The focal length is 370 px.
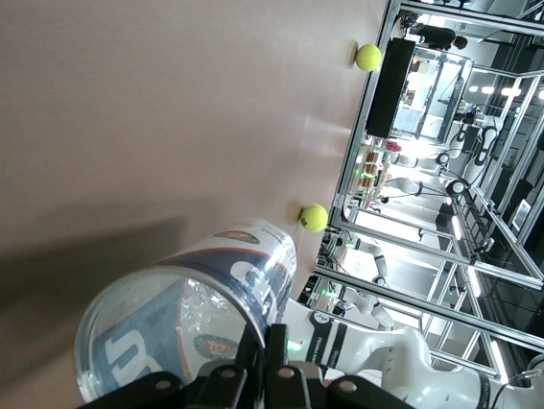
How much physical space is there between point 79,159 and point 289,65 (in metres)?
0.352

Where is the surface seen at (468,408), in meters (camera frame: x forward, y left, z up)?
(0.739, -0.412, -0.427)

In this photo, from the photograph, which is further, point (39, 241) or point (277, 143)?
point (277, 143)

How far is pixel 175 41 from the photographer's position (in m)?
0.250

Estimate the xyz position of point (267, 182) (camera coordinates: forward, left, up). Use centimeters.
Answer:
(54.8, 0.7, 3.1)

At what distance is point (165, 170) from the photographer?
0.929 feet

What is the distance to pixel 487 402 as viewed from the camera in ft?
2.425

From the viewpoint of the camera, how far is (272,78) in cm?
44.5

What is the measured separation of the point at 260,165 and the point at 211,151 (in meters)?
0.154

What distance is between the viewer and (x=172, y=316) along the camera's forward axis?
0.198 meters

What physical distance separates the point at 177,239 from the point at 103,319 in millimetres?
166

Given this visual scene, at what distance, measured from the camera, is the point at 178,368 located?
194 mm

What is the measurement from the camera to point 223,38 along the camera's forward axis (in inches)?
12.13

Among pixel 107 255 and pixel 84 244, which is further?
pixel 107 255

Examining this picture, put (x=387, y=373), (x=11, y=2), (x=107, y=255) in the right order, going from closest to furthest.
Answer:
(x=11, y=2), (x=107, y=255), (x=387, y=373)

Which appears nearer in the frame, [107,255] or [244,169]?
[107,255]

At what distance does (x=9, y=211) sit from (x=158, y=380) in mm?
113

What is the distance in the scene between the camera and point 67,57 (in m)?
0.177

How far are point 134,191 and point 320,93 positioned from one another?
54.2 centimetres

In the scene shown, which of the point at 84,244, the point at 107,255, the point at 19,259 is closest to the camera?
the point at 19,259

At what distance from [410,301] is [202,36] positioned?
1460 mm

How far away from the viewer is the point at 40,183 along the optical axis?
0.182 m

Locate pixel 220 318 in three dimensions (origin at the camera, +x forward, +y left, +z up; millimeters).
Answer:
(210, 29, -65)
